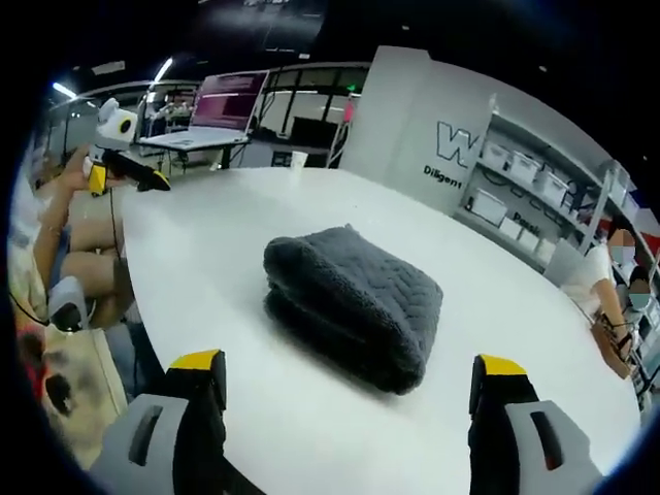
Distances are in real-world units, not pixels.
[request] How far is the spot at (312, 104) away from the spot at (251, 321)?
[reply] 448 cm
[request] Range to the spot at (194, 324)?
[reply] 18 cm
[request] How far is the spot at (500, 265) located from the spot at (194, 324)?
[reply] 87 cm
[request] Which has the larger distance to the camera, the spot at (281, 417) or the spot at (503, 216)?
[reply] the spot at (503, 216)
[request] How far back from the lens is the spot at (500, 265)?
[reply] 65 cm
